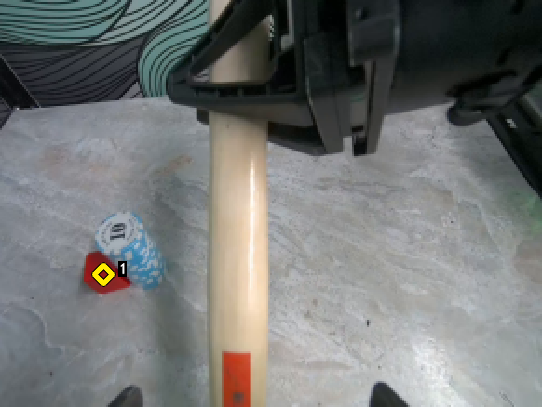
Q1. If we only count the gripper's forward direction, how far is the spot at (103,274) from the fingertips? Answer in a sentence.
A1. Along where the gripper points, the separation between its tips and the spot at (103,274) is 6 inches.

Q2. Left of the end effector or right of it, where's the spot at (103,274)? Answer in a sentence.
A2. To line up with the spot at (103,274), the gripper must shift left.

